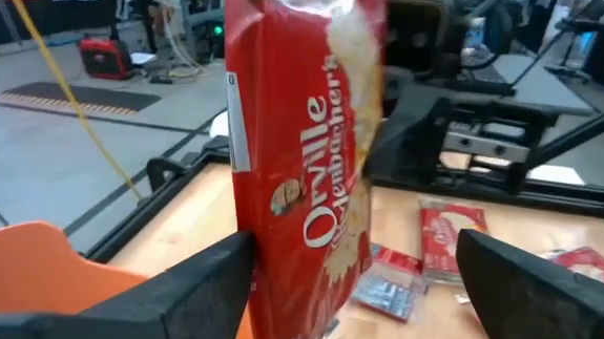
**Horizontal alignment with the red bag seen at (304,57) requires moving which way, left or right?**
left

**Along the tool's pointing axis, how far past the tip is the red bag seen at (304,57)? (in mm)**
~15 mm

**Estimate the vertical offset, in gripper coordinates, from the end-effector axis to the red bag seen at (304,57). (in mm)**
up: 58 mm

